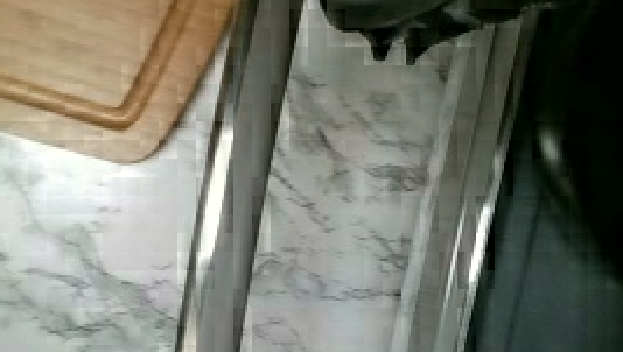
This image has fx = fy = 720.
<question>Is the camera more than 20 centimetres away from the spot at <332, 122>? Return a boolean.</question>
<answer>True</answer>
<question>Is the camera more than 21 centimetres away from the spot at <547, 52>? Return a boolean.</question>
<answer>True</answer>
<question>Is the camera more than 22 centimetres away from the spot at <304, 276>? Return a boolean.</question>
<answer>True</answer>
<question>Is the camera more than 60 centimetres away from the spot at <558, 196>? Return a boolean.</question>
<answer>False</answer>
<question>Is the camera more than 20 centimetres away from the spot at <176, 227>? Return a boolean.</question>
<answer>True</answer>
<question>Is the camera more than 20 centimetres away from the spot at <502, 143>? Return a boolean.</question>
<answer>True</answer>
